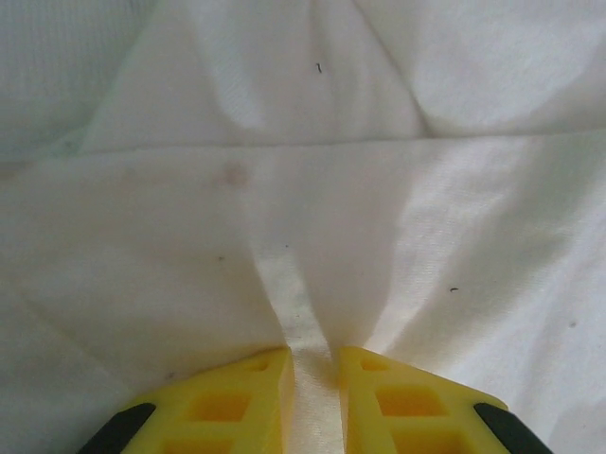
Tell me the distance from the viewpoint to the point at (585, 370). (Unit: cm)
Its depth is about 13.9 cm.
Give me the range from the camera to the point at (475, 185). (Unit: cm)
The camera is 9.8 cm from the point at (475, 185).
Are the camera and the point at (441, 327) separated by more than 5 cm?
Yes.
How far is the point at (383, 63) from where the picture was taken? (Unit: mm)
I'd estimate 85 mm.
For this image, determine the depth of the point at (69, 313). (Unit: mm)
73 mm, roughly.
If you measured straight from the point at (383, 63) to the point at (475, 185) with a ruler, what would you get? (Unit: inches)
Approximately 1.6 in.
